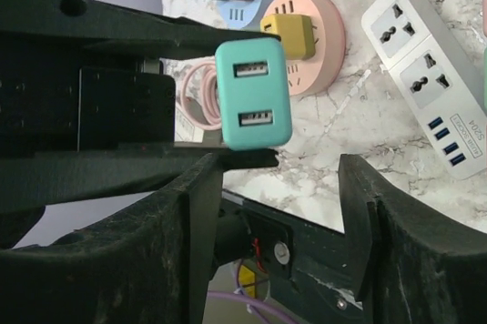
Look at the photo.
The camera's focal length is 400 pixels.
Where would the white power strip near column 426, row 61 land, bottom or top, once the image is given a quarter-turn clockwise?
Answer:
bottom
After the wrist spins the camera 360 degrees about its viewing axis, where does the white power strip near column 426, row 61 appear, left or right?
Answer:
right
